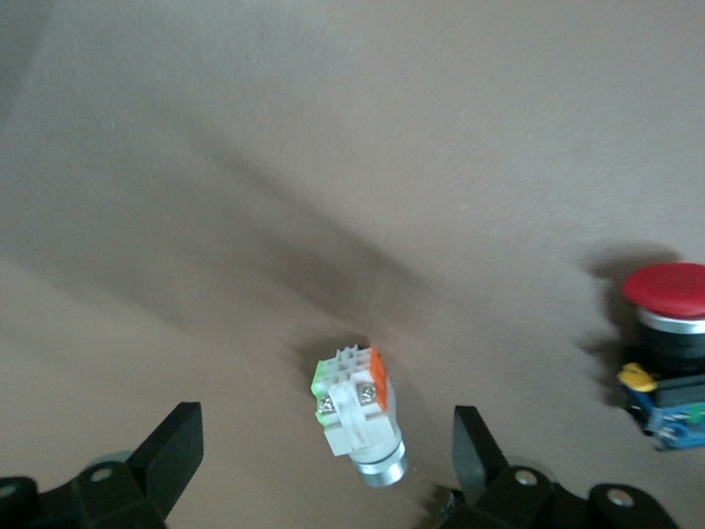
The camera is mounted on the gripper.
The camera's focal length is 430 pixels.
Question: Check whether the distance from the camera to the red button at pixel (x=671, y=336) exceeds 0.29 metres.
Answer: No

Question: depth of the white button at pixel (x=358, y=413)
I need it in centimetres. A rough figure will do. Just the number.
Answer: 19

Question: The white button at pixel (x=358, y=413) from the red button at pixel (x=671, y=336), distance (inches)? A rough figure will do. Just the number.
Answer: 5

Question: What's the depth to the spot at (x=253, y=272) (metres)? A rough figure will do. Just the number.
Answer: 0.21

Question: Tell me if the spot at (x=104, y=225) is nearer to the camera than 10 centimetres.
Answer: No

